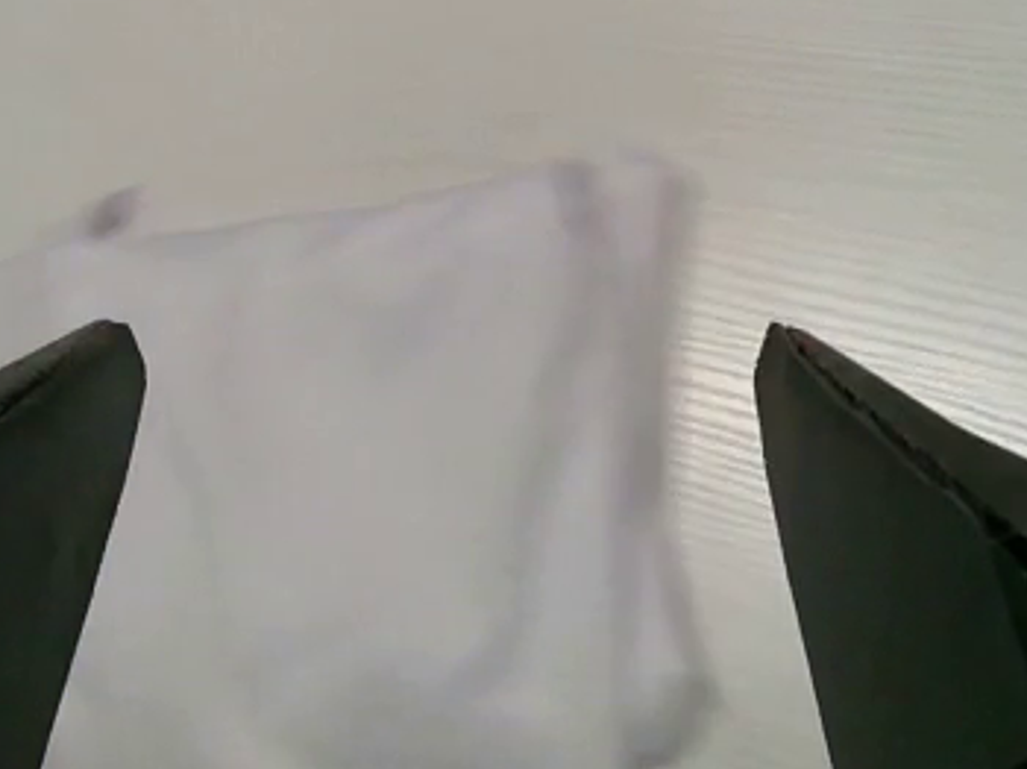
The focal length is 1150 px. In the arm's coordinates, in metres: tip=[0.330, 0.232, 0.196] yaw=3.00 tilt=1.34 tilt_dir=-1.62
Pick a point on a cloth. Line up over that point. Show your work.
Cloth: at (391, 650)
Going straight down, the gripper lands at: (713, 560)
Error right in the picture ≈ -0.091 m
Error up in the picture ≈ -0.020 m
Picture right, in the arm's axes = (cos(yaw), sin(yaw)) = (cos(3.00), sin(3.00)) = (-0.990, 0.141)
Picture up, in the arm's axes = (-sin(yaw), cos(yaw)) = (-0.141, -0.990)
Move = error right · picture right + error up · picture up = -0.091 · (-0.990, 0.141) + (-0.020) · (-0.141, -0.990) = (0.093, 0.007) m
New position = tip + move = (0.330, 0.232) + (0.093, 0.007) = (0.423, 0.239) m
Length of the move = √(0.093² + 0.007²) = 0.093 m
Lined up already (within 0.02 m)? 0.093 ≥ 0.02, so no
